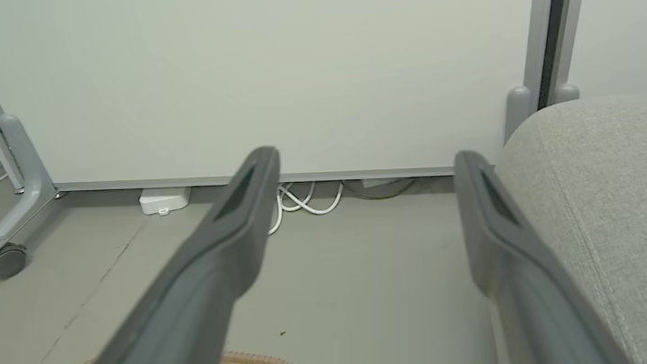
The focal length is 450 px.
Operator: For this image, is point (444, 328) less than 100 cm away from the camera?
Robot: yes
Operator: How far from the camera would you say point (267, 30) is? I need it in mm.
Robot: 711 mm
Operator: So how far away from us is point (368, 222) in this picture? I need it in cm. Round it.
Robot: 85 cm
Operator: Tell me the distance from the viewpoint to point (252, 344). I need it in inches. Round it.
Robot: 27 in
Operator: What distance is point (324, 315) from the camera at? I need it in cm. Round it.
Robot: 70 cm
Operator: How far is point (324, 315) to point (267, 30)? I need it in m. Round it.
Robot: 0.46 m
